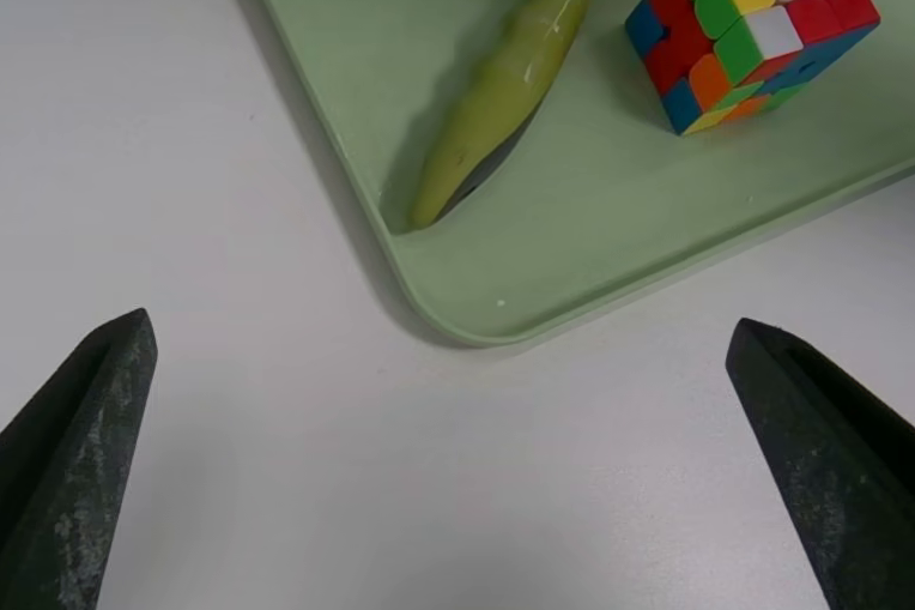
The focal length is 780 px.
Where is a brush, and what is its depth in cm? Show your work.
Location: (507, 85)
Edges: (479, 65), (542, 102)
Apparent span = √((542 − 479)² + (102 − 65)²) = 73 px
Physical span ≈ 2.6 cm
Depth = focal length × physical span / apparent span = 780 × 2.6 / 73 = 27.8 cm
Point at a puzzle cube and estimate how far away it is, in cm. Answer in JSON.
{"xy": [746, 17], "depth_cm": 26.4}
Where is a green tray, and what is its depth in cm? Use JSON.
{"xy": [573, 252], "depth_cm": 29.7}
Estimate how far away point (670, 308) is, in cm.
30.3
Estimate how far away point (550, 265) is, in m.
0.294
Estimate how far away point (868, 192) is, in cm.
33.2
